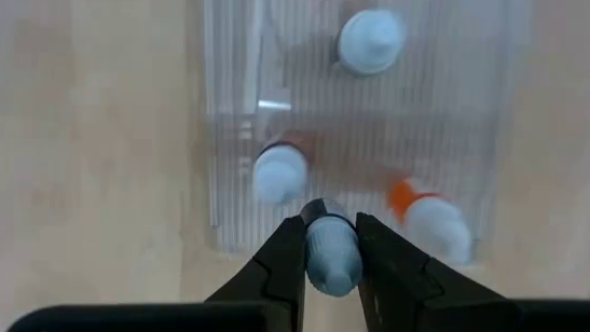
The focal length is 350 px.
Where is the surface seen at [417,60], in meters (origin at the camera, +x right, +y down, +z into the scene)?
(0.047, -0.040, 0.134)

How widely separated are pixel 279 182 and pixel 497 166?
90mm

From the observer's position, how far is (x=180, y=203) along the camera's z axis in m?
0.155

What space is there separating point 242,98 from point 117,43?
55 millimetres

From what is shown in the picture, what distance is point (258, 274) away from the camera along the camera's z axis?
68mm

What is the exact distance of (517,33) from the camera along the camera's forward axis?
129 millimetres

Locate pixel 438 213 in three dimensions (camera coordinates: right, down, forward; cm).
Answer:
(4.7, 1.6, 11.5)

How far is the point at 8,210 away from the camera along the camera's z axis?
6.33 inches

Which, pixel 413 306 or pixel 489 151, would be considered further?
pixel 489 151

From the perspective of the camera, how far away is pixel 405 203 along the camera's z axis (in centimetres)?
13.0

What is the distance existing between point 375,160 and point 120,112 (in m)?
0.109

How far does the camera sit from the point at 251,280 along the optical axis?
65 mm

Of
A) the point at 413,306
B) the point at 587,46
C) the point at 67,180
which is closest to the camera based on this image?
the point at 413,306

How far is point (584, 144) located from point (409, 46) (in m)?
0.081

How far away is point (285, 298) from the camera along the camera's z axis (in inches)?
2.35

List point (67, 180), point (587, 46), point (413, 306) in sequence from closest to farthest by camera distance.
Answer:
point (413, 306), point (587, 46), point (67, 180)

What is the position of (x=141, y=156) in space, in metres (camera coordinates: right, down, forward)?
(-0.066, -0.004, 0.150)

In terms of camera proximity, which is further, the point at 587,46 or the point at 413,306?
the point at 587,46

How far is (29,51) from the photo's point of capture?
5.55 inches

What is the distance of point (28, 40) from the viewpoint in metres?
0.140

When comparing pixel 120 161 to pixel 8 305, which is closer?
pixel 120 161

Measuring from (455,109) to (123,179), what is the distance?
0.143m

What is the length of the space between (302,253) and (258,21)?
0.095 metres
